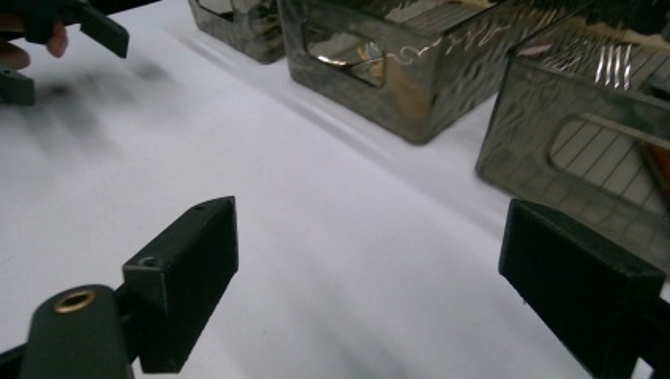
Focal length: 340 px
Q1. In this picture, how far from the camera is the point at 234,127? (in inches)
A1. About 10.4 in.

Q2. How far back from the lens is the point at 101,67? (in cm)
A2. Looks like 35.9 cm.

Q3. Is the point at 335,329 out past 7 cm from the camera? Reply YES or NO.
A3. YES

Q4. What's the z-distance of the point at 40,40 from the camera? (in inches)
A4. Maybe 11.0 in.

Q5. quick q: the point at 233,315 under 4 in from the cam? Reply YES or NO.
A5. NO

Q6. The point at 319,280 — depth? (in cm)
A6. I'd say 17.1 cm.

